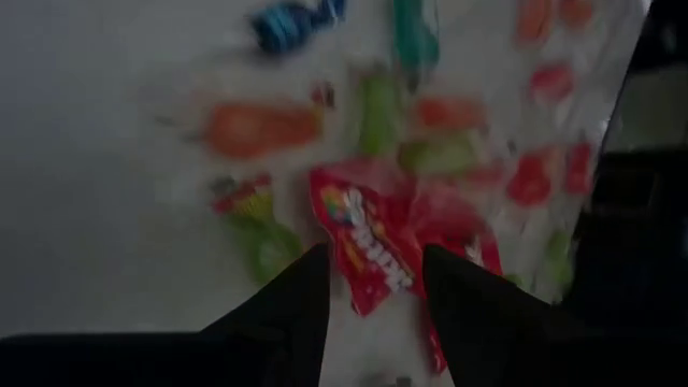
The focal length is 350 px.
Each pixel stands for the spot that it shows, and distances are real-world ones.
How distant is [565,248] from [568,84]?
139 millimetres

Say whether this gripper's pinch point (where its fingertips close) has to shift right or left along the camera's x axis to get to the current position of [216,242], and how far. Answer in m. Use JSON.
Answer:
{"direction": "left", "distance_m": 0.060}

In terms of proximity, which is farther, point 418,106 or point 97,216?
point 418,106

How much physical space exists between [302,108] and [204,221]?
0.208ft

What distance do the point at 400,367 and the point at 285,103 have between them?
15.0cm

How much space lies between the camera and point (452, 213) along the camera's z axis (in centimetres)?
19.8

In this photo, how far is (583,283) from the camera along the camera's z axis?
297 mm

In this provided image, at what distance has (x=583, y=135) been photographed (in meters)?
0.310

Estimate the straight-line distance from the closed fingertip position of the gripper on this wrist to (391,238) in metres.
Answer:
0.055

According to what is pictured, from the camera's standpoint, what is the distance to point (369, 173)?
169 millimetres

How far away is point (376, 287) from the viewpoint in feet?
0.523

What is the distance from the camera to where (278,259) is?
0.488ft

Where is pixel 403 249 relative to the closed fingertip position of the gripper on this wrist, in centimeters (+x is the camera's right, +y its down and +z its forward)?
(1.7, 0.6, 5.6)

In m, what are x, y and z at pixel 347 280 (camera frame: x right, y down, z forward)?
(0.001, 0.038, 0.159)

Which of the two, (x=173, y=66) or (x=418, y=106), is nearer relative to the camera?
(x=173, y=66)

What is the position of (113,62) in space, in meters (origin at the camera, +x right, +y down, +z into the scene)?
(-0.077, -0.044, 0.113)

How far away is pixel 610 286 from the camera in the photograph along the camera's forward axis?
0.946 feet

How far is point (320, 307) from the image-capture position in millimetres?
82

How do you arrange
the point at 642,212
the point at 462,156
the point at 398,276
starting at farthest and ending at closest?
the point at 642,212
the point at 462,156
the point at 398,276

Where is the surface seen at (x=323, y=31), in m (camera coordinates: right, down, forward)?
(-0.011, -0.075, 0.158)

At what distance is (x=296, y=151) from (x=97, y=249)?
8.1 cm

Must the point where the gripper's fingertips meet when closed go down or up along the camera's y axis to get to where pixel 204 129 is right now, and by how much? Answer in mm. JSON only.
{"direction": "up", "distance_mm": 44}

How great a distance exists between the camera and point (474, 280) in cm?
7.7

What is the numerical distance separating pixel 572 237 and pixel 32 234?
13.68 inches

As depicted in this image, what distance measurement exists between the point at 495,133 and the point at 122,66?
0.694 feet

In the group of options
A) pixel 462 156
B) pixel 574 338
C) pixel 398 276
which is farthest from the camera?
pixel 462 156
